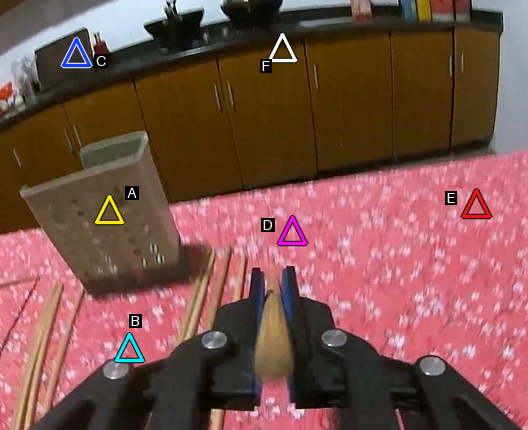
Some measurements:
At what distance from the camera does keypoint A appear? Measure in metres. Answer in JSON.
{"answer_m": 0.261}

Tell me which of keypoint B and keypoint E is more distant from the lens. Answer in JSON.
{"answer": "keypoint E"}

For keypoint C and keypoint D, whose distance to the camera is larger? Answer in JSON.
{"answer": "keypoint C"}

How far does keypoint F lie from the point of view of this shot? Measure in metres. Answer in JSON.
{"answer_m": 1.207}

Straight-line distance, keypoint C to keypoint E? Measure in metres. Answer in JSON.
{"answer_m": 2.059}

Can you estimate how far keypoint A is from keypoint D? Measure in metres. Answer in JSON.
{"answer_m": 0.200}

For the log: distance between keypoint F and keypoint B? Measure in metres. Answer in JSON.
{"answer_m": 1.274}

